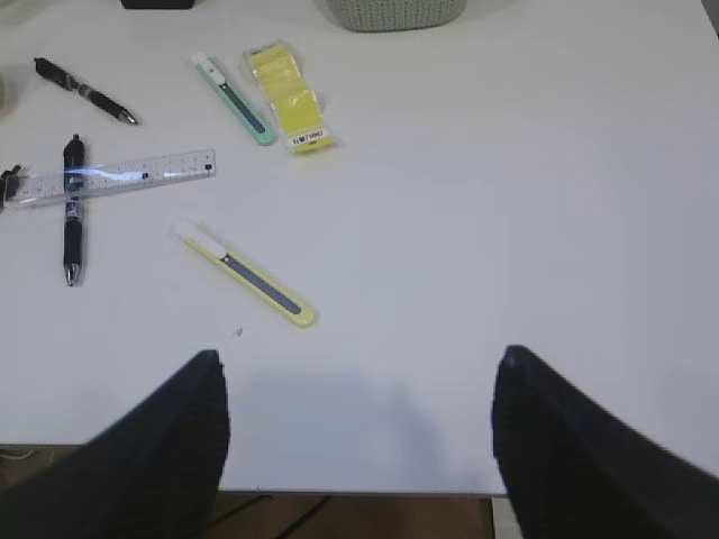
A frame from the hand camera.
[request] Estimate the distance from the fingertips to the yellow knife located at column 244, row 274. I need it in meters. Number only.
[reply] 0.279
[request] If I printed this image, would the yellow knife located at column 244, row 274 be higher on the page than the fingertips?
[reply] yes
